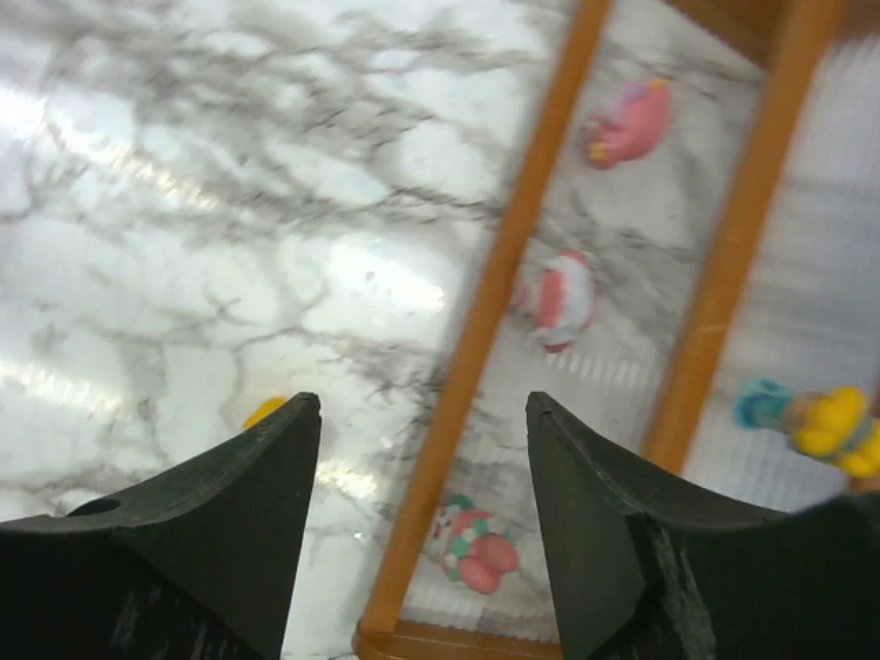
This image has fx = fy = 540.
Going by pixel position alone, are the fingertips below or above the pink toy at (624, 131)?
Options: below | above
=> below
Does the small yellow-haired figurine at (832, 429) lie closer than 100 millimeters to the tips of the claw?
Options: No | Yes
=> No
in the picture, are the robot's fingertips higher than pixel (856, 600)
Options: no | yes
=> yes
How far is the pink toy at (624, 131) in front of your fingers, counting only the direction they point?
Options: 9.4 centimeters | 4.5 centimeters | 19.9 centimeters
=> 19.9 centimeters
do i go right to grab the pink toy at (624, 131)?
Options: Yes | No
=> Yes
